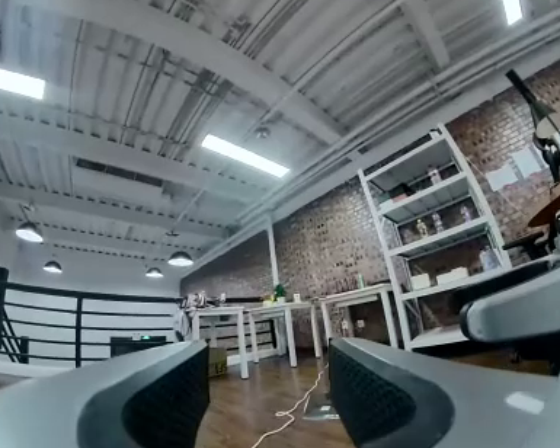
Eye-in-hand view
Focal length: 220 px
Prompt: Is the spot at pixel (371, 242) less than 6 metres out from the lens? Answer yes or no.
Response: Yes.

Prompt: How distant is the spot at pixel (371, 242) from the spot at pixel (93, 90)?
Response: 3.79 metres.

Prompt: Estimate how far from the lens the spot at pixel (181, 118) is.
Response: 2.45 metres.

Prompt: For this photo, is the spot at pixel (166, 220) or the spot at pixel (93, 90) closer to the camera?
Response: The spot at pixel (93, 90).

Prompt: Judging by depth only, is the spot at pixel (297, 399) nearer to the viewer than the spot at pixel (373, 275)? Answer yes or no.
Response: Yes.

